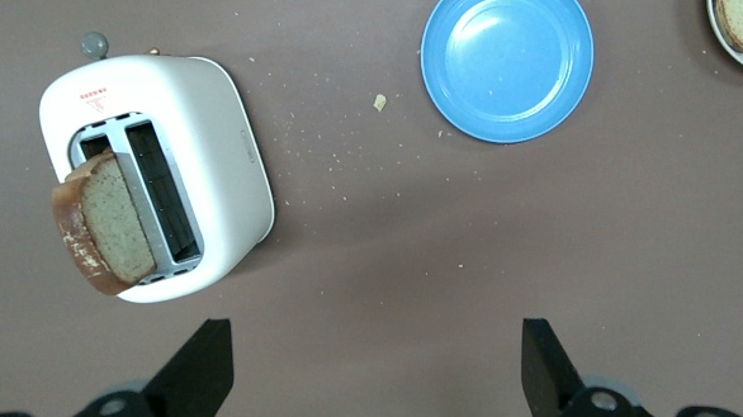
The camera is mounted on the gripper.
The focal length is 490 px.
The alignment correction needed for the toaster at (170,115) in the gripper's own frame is 196 millimeters to the left and 63 millimeters up.
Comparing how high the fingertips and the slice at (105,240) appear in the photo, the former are lower.
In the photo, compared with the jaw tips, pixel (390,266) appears higher.
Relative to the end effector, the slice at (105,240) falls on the left.
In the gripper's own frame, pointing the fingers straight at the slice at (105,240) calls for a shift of 225 millimeters to the left and 31 millimeters down.
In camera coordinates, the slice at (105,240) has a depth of 377 millimeters.
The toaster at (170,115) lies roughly 334 millimeters from the fingertips.
